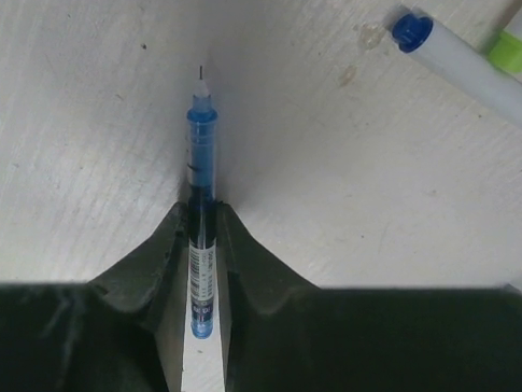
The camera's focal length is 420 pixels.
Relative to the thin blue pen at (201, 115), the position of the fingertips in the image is lower.
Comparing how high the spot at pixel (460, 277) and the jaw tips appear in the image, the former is lower.
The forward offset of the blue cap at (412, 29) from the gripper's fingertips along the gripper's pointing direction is 0.9 cm.
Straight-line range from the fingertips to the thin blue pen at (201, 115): 4.2 cm.
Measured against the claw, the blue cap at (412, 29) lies right.
